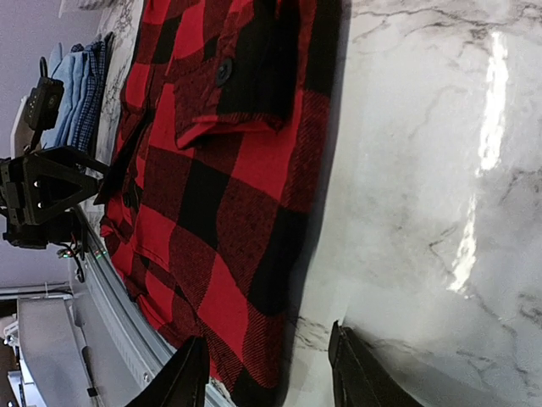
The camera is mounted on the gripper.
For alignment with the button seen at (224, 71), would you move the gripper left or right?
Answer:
Left
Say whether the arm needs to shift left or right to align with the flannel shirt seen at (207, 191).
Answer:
Left
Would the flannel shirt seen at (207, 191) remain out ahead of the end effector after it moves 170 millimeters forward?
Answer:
No
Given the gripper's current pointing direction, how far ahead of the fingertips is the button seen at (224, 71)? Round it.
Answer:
Roughly 6 centimeters
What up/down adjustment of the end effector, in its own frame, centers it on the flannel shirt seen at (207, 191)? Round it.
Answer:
3 centimeters up
